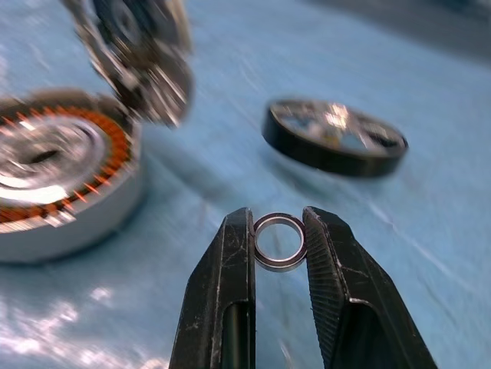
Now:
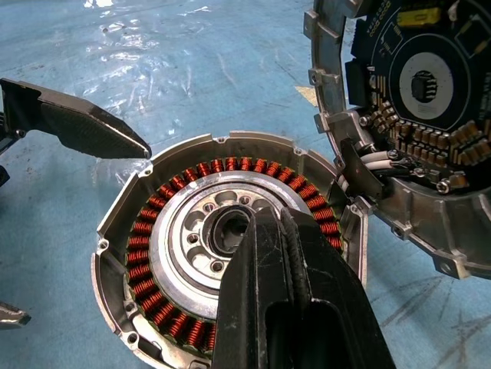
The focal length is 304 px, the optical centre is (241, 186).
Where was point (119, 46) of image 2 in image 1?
out of view
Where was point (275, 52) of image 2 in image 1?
hidden
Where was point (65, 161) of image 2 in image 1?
out of view
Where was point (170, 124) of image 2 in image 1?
out of view
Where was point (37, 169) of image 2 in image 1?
out of view
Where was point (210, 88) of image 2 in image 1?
[19, 70]
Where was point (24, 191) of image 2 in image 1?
out of view
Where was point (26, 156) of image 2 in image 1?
out of view
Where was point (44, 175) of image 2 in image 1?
out of view
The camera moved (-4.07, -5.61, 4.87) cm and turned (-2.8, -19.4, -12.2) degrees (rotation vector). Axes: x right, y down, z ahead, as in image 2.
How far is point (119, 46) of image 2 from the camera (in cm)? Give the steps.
In image 1: out of view, so can't triangulate
Depth ≈ 25.5 cm
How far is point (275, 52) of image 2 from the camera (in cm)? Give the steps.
In image 1: hidden, so can't triangulate
Depth ≈ 23.8 cm
